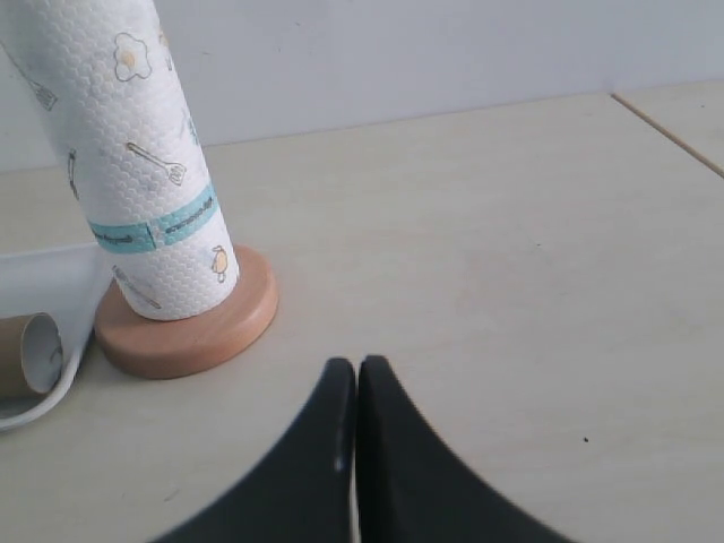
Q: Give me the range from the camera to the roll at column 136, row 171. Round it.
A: About 30 centimetres
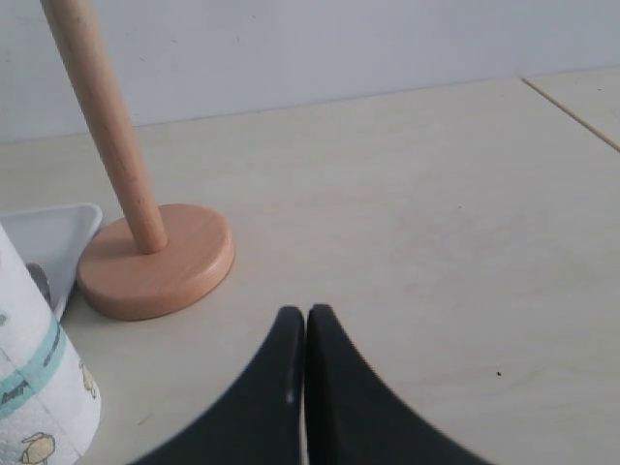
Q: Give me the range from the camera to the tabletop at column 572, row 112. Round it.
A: About 59 centimetres
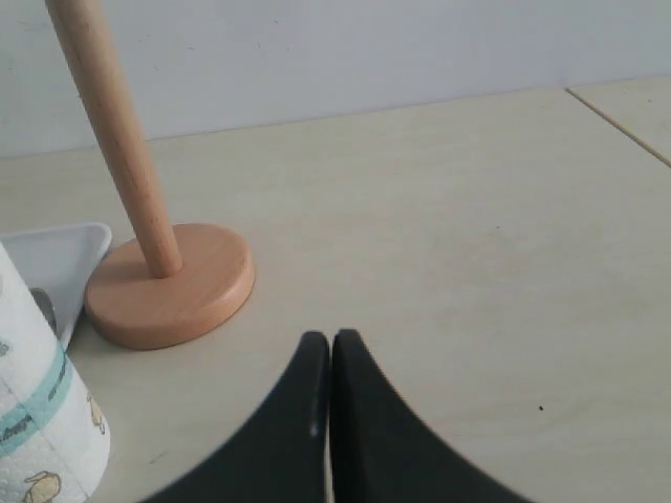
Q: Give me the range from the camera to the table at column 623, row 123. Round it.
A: About 59 centimetres
